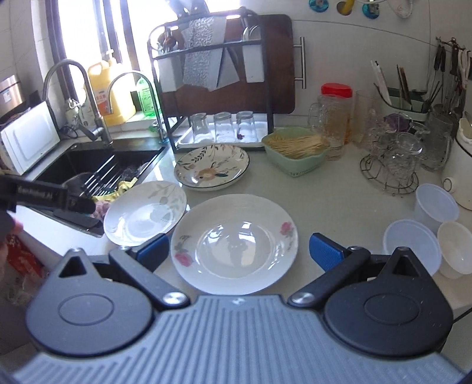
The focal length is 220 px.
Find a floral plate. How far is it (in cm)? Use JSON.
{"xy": [214, 167], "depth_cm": 54.6}
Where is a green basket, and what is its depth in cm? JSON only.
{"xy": [295, 168], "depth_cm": 45.7}
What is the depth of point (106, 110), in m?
0.777
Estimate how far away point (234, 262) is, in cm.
32.7
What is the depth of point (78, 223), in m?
0.427
